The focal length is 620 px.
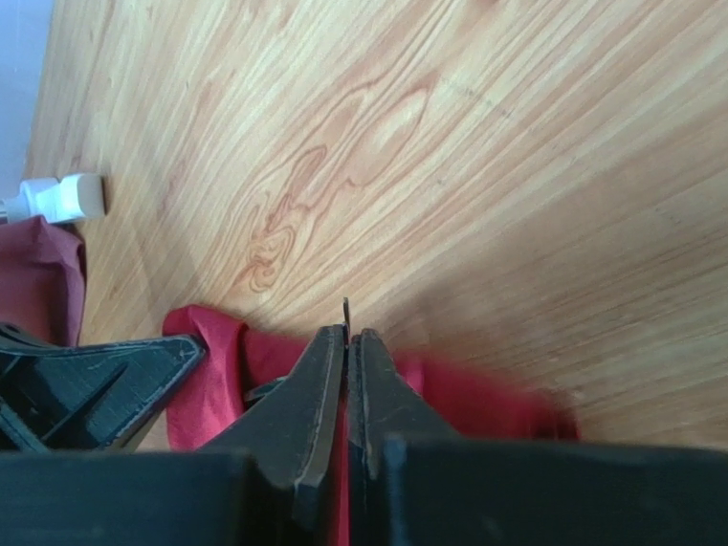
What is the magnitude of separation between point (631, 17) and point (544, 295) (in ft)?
0.204

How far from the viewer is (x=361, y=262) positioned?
204 millimetres

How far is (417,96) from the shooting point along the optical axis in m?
0.176

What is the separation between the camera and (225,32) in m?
0.266

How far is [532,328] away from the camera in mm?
152

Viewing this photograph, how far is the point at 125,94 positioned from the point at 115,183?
0.064 metres

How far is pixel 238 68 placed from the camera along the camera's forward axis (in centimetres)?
25.9

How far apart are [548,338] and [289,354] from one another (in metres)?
0.120

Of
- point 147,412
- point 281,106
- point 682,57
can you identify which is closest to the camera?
point 682,57

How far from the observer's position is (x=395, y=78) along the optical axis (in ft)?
0.596

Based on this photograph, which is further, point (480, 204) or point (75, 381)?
point (75, 381)

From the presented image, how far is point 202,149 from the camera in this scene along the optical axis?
0.296 metres

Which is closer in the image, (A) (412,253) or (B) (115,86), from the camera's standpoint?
(A) (412,253)

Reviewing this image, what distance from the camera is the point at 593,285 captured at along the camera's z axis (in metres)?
0.138

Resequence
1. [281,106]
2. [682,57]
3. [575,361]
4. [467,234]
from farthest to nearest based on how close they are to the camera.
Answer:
1. [281,106]
2. [467,234]
3. [575,361]
4. [682,57]

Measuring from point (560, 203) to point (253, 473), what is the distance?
0.118 metres

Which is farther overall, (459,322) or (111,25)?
(111,25)

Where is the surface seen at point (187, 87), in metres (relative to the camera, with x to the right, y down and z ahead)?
(-0.088, -0.092, 0.304)

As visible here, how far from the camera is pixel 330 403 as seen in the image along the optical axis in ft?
0.328

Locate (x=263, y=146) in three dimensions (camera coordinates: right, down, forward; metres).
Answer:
(-0.041, -0.051, 0.249)

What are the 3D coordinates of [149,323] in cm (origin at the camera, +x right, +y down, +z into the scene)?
(-13.6, 3.2, 38.7)

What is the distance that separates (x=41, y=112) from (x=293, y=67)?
47.7cm

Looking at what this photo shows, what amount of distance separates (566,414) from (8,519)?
134 mm
